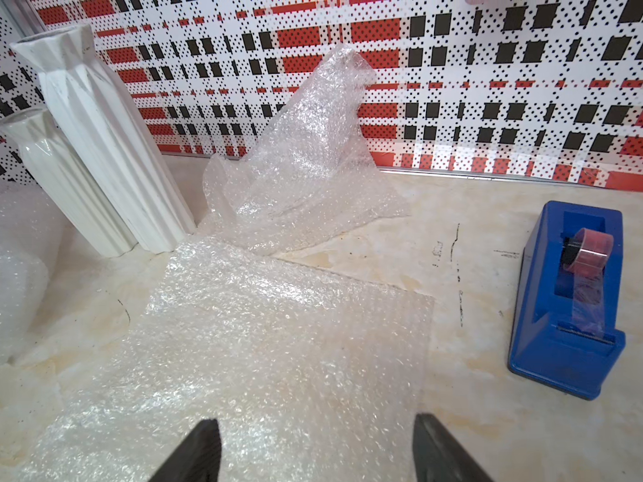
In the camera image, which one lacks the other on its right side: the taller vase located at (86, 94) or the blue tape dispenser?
the blue tape dispenser
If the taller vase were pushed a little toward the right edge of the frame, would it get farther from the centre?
no
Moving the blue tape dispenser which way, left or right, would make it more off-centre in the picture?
right
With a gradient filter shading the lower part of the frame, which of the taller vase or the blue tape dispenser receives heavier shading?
the blue tape dispenser
